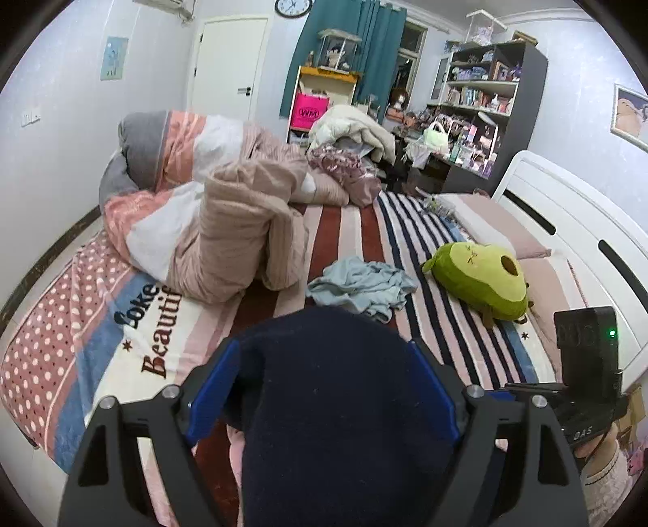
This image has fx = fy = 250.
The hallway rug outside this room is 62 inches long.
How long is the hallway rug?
62 inches

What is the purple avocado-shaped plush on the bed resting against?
The avocado-shaped plush is green, not purple, and it rests by the pillows.

Which of point (121, 285) and the beige quilt at (242, 231) is at the greater distance from the camera? Tell me briefly.
Probably point (121, 285).

Now find how far the beige quilt at (242, 231) is from point (404, 236). Tell me briefly.
About 29.8 inches, straight-line.

Camera distance of point (208, 341)? Answer in a sentence.
The depth is 16.7 inches.

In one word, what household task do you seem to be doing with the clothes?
Tidying

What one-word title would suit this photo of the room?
Bedroom

